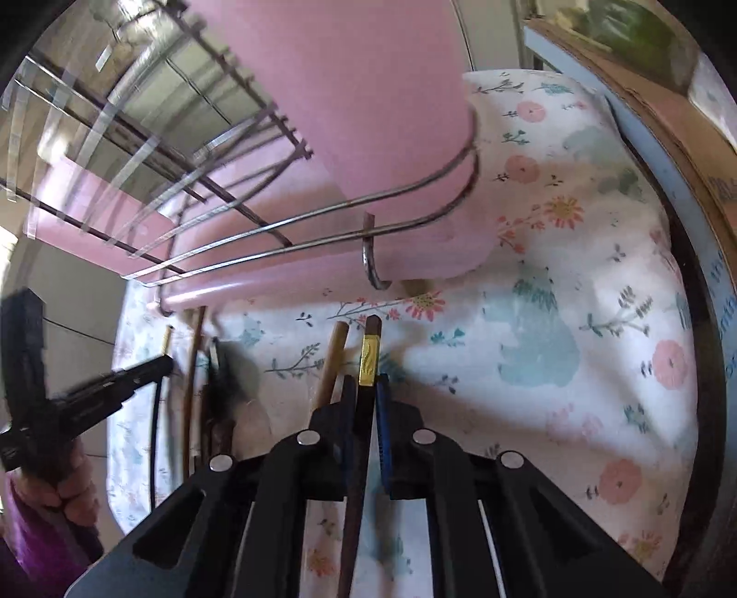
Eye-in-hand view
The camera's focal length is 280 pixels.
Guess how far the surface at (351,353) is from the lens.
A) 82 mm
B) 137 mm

B

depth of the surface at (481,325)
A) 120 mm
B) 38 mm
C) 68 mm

A

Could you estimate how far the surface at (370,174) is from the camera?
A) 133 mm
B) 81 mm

B

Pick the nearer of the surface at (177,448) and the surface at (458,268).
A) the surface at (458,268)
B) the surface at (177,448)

A

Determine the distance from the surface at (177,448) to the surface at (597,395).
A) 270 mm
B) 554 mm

A

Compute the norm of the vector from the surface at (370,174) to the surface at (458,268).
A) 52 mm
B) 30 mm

A

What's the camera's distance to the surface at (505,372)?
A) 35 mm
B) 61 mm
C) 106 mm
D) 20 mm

C

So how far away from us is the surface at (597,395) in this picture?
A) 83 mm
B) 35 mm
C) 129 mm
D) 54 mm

A

